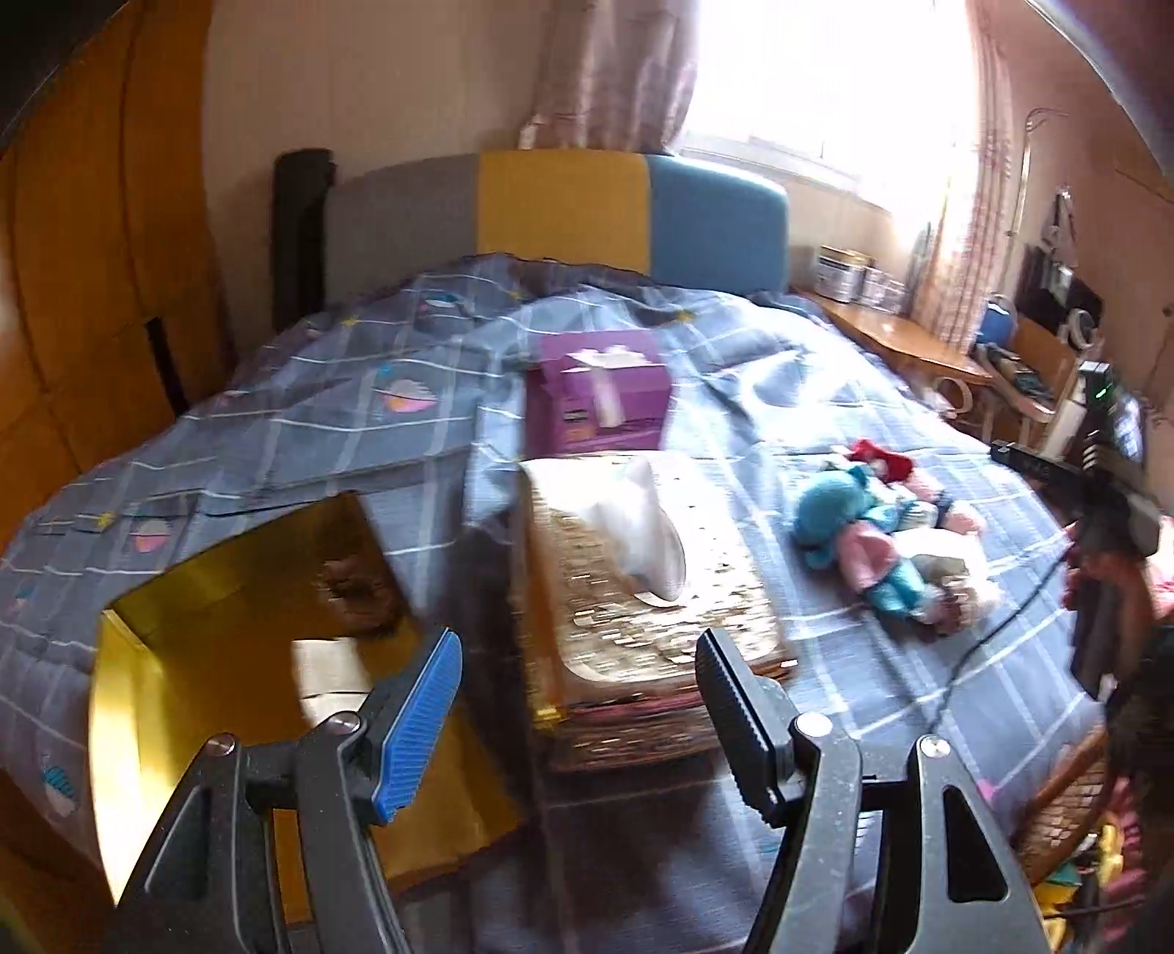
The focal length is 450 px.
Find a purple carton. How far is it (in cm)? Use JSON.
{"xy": [596, 389], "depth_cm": 28.9}
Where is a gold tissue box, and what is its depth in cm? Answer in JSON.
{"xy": [609, 650], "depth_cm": 17.3}
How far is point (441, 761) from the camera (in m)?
0.221
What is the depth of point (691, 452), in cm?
47.0
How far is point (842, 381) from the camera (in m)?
0.591
